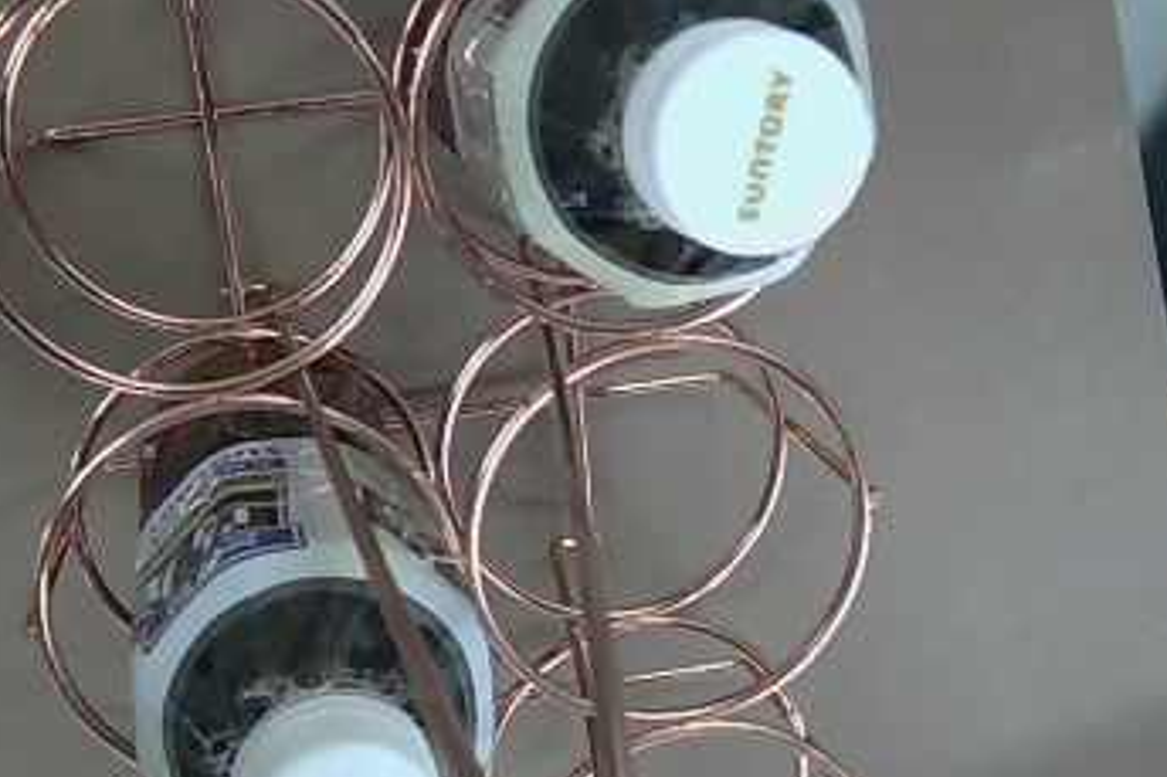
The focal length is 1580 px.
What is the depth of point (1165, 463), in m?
0.487
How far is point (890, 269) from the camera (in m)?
0.452
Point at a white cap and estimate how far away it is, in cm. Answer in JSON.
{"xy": [754, 123], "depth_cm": 23.6}
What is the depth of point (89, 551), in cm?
43.6
